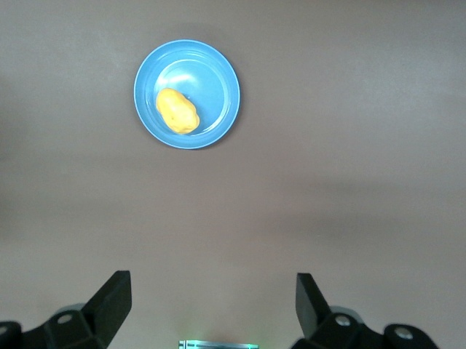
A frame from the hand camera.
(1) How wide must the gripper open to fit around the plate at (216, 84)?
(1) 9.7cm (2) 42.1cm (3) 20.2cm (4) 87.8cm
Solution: 3
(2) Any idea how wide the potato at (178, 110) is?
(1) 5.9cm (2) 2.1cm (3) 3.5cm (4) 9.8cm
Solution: 1
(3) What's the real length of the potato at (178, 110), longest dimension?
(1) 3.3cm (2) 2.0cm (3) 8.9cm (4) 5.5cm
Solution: 3
